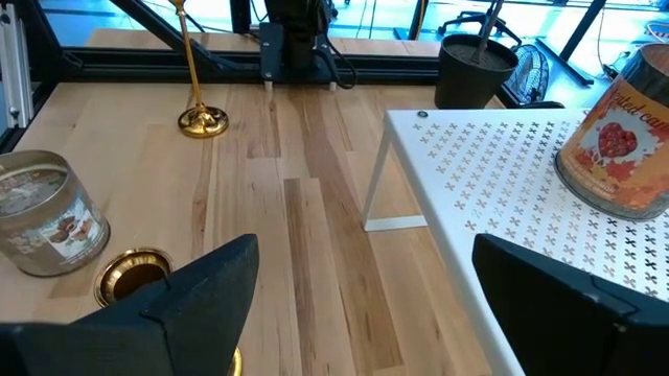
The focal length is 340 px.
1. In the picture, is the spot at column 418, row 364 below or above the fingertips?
below
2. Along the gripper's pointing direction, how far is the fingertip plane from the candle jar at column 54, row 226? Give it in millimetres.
149
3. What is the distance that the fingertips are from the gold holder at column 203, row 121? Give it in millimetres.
419
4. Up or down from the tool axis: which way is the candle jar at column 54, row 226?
down
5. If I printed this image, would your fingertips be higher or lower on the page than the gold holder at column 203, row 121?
lower
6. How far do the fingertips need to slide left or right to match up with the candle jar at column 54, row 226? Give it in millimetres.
left: 245
